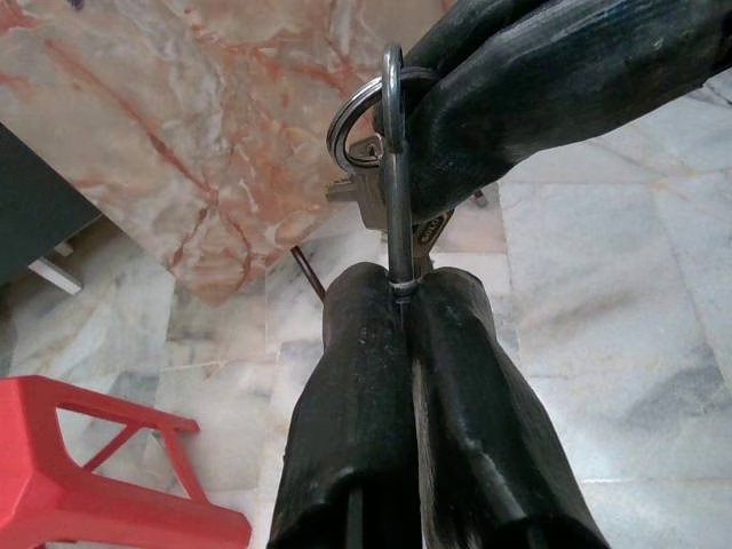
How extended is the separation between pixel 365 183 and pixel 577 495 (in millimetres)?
65

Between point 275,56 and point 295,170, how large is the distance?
0.20 meters

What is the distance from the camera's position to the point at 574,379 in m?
0.84

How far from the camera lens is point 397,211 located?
9.3 centimetres

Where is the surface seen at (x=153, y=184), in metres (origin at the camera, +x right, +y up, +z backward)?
(-0.345, 0.141, -0.741)

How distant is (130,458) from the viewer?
3.423 ft

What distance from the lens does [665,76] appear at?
7.2 cm

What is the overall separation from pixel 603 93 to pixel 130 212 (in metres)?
0.79

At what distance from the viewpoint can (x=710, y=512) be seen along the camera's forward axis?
0.67 metres

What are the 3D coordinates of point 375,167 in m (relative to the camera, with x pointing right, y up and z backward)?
(0.001, 0.022, -0.099)

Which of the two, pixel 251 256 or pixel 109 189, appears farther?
pixel 251 256

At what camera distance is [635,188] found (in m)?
1.03

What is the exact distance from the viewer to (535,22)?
80 mm

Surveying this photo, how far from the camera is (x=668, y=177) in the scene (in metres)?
1.02

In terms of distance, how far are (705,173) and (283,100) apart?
89.6cm

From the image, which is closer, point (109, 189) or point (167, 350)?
point (109, 189)

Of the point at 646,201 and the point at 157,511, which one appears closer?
the point at 157,511

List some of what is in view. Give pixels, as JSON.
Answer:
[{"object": "key ring", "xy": [353, 116]}]
